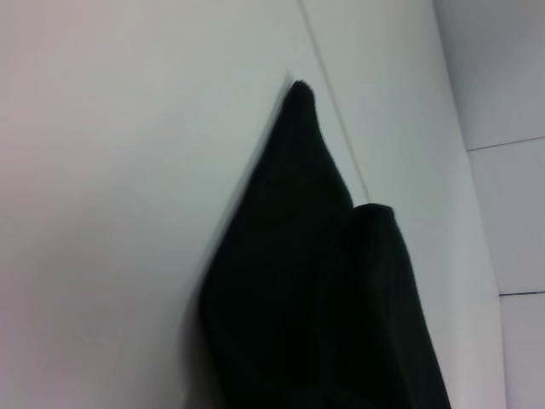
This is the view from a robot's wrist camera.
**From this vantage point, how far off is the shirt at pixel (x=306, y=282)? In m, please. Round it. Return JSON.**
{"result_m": 0.24}

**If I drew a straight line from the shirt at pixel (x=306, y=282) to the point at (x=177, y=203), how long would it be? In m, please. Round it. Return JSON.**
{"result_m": 0.09}

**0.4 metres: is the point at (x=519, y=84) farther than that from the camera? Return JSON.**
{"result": true}

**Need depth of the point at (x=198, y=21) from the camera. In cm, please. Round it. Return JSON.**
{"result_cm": 19}

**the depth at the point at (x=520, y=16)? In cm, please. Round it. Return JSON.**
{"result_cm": 77}

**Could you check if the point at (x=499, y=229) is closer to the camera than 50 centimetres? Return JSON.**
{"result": false}

